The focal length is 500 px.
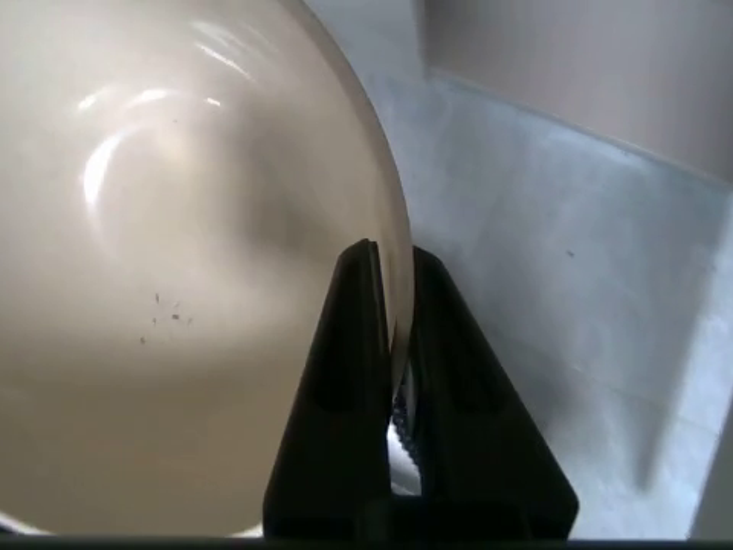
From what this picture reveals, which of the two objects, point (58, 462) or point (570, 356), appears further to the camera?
point (570, 356)

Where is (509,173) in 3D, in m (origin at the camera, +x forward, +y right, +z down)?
(0.623, 0.176, -0.125)

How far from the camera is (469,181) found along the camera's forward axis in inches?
24.91

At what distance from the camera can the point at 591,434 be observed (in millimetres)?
638

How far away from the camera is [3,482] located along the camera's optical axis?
0.131 meters

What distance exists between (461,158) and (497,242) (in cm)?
11.4

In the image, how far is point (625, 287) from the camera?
0.609m

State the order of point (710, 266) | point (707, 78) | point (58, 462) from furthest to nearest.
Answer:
point (710, 266), point (707, 78), point (58, 462)

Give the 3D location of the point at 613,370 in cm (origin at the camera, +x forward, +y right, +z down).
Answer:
(62.3, 30.2, 11.7)

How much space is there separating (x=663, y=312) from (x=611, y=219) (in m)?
0.126

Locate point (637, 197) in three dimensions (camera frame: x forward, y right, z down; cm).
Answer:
(59.7, 31.9, -9.1)

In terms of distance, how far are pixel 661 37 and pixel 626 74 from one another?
0.133ft

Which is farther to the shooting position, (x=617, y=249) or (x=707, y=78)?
(x=617, y=249)

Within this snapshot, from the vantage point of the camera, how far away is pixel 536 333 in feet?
2.088

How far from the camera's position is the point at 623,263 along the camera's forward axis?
60.7 centimetres

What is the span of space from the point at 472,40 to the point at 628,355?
410 millimetres

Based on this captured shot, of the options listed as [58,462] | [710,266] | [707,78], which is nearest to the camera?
[58,462]

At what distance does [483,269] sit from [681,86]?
281 mm

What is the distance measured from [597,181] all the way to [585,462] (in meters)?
0.352

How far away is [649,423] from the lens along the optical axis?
2.036 ft

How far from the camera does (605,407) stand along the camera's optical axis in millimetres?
629

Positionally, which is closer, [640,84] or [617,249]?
[640,84]

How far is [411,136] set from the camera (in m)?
0.641
